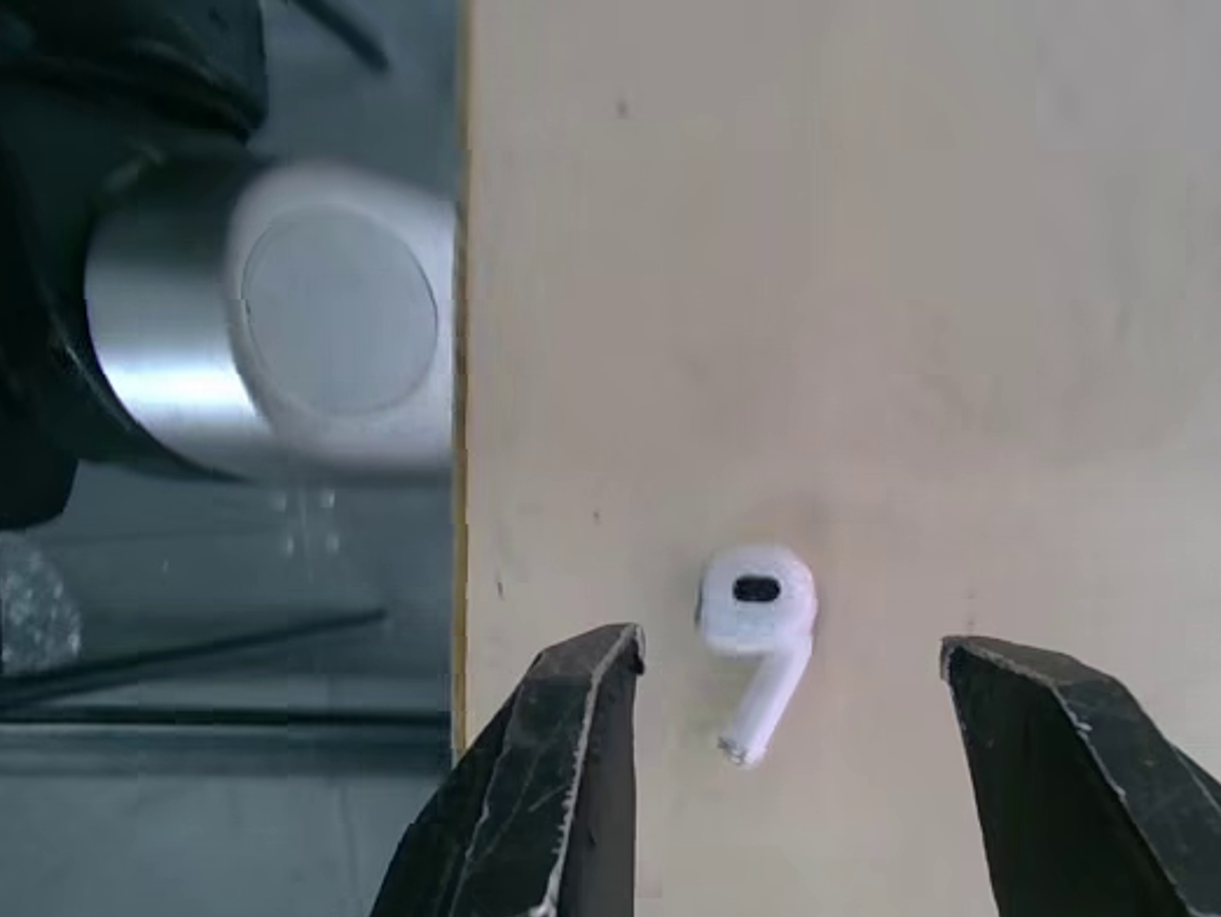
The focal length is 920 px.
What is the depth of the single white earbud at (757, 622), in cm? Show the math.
Real size: about 3.2 cm
Edges: (757, 543), (757, 761)
Size in pixels = 761 - 543 = 218 px
Depth = focal length * real size / size in pixels = 920 * 3.2 / 218 = 13.5 cm
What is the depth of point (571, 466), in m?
0.129
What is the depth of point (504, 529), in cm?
12.9
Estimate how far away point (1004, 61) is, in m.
0.125
